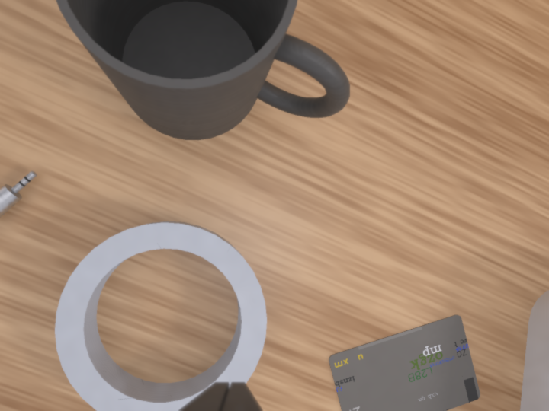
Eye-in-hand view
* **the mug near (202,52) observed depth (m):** 0.236
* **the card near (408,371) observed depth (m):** 0.256
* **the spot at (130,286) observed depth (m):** 0.233
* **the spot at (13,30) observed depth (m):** 0.225
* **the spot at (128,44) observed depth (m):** 0.230
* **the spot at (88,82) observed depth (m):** 0.230
